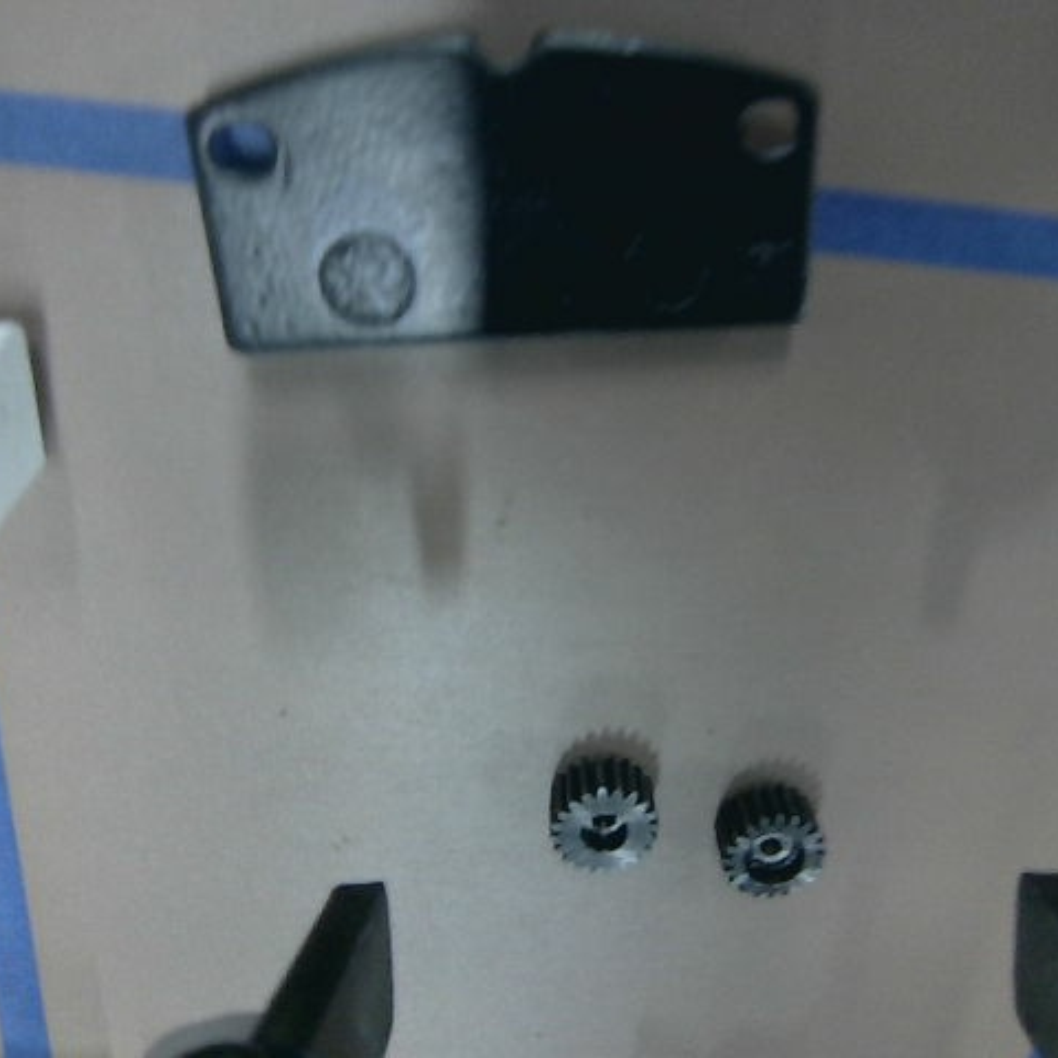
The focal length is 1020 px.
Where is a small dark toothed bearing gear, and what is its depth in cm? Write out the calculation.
Position in the image: (770, 836)
Opposite edges: (754, 787), (784, 890)
Size in pixels = sqrt((784 - 754)^2 + (890 - 787)^2) = 107 px
Physical size: about 2.3 cm
Distance from the camera = focal length * physical size / size in pixels = 1020 * 2.3 / 107 = 21.9 cm
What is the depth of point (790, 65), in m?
0.153
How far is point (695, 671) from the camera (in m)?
0.199
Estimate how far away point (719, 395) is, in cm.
17.5
